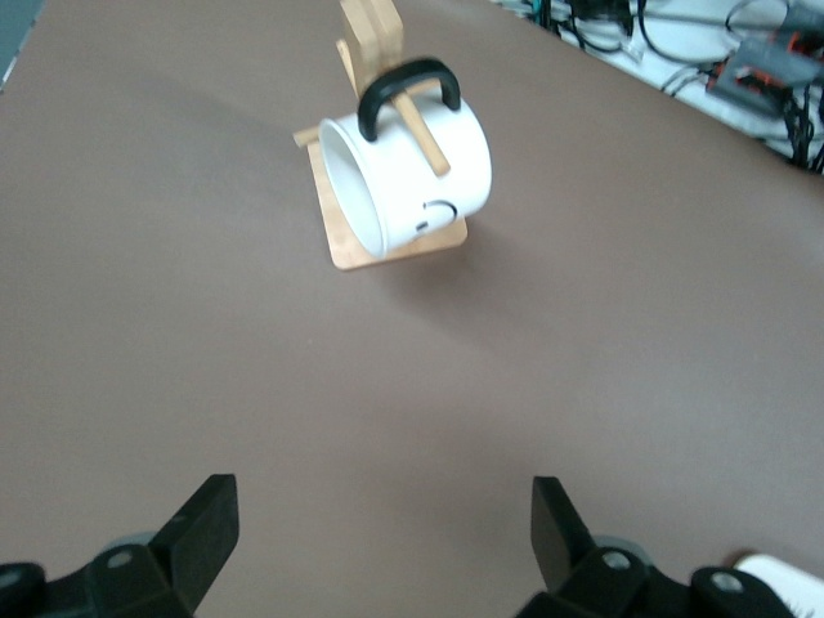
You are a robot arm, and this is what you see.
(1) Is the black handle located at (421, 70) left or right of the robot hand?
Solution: right
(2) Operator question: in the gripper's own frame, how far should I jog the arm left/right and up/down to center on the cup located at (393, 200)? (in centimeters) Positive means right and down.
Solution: -0.4, -11.8
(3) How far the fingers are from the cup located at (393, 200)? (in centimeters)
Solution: 18.6
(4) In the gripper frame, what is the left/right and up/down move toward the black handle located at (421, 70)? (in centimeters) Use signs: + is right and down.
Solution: 1.3, -18.6
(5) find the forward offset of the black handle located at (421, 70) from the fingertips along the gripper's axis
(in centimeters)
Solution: 12.5
